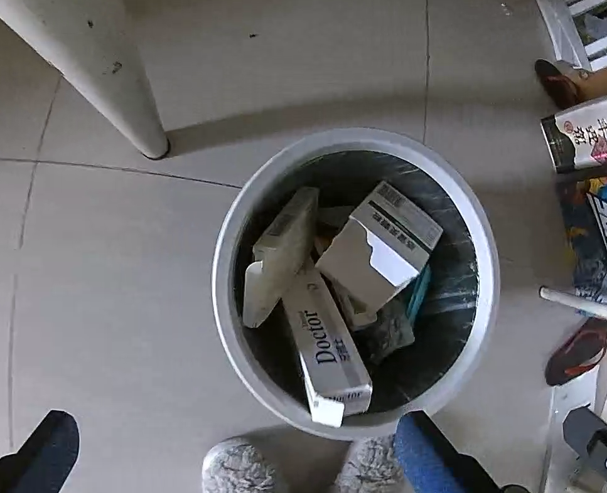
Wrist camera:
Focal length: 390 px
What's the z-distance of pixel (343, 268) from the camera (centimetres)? roughly 34.1 cm
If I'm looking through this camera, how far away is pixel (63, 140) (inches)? roughly 18.7 in
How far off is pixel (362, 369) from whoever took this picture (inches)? roughly 10.7 in
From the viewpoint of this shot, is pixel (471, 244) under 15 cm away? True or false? false
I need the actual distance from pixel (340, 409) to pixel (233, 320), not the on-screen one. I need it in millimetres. roughly 100 mm
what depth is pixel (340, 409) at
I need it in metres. roughly 0.253 m
